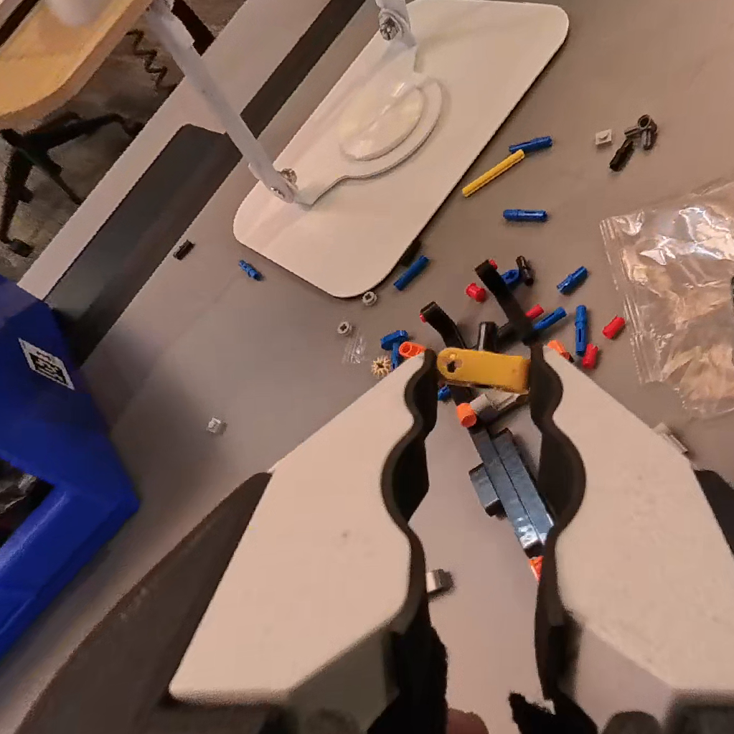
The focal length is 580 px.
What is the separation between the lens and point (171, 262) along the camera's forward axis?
0.480 meters

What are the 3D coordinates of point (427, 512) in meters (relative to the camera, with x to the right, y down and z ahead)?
(0.029, 0.066, 0.253)

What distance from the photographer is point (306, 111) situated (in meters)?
0.473

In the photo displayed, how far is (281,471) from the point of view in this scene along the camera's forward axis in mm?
98

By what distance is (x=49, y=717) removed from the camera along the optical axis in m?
0.066

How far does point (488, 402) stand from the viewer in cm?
24.5

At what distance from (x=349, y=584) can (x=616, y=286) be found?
218mm

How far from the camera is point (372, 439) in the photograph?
102 millimetres

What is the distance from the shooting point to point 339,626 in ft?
0.227

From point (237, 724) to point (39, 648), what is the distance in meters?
0.364

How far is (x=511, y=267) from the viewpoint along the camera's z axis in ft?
0.954

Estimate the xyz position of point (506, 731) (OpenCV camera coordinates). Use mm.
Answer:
(50, 132, 192)

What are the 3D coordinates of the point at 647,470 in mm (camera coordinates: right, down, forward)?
(45, 17, 85)

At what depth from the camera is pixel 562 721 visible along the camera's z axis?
0.182 m

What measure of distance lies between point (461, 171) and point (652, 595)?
1.014 feet
